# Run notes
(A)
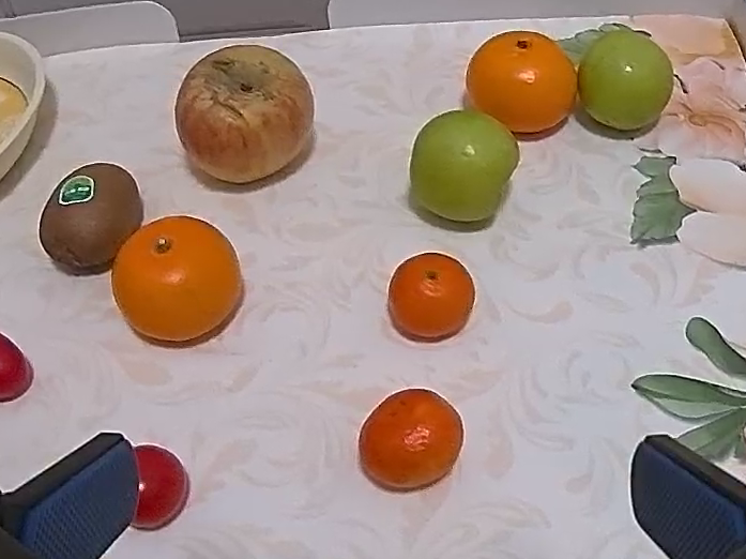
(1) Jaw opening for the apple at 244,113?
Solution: Around 7.0 centimeters across.
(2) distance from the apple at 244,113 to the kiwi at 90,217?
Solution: Looks like 9.1 centimeters.
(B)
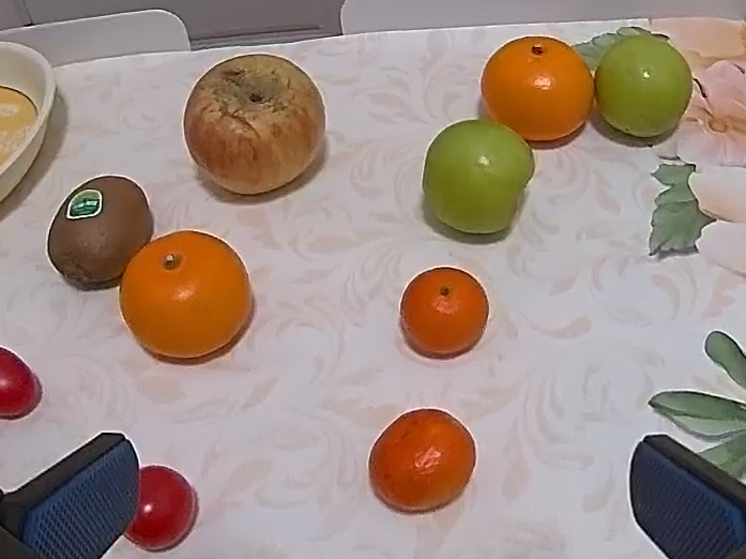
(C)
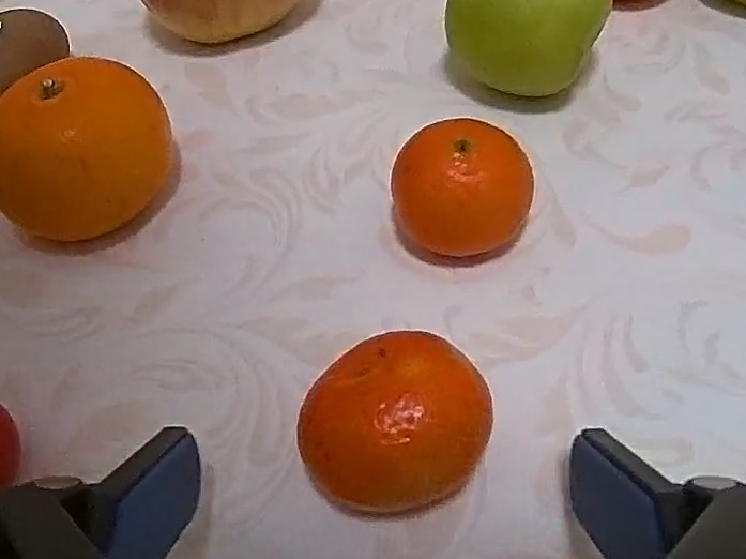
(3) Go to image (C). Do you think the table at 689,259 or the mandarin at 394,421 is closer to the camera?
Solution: The mandarin sits closer.
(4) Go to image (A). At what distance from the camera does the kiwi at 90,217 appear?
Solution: Depth: 37.0 centimeters.
